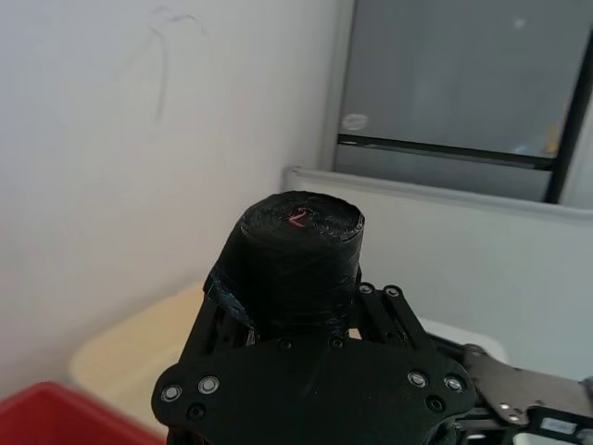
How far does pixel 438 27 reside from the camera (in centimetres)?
105.7

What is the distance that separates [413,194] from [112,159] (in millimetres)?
638

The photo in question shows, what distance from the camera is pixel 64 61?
358 millimetres

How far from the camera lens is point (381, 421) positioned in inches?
3.56

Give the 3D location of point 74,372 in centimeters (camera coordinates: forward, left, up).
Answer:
(33.1, 20.3, -13.3)

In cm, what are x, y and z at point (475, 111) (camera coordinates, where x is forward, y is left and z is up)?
(107.0, -52.7, 33.9)

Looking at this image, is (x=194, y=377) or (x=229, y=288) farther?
(x=229, y=288)

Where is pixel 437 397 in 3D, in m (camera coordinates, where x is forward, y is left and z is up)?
(0.099, -0.038, -0.046)

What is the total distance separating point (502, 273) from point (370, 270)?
0.295m

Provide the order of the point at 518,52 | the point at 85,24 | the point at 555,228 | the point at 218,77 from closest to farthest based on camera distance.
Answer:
the point at 85,24 < the point at 218,77 < the point at 555,228 < the point at 518,52

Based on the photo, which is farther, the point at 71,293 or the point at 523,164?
the point at 523,164

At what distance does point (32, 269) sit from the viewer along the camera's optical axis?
0.366 m

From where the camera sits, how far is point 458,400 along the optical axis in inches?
3.86

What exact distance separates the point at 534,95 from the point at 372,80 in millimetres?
458

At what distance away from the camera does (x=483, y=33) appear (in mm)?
1023

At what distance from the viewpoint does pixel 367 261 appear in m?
0.911

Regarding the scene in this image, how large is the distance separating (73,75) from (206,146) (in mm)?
245

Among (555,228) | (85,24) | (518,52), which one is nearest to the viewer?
(85,24)

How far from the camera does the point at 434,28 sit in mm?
1061

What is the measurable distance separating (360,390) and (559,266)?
2.819ft

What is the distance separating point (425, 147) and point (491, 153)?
188mm

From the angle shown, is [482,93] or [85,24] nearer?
[85,24]

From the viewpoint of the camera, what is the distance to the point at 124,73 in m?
0.425
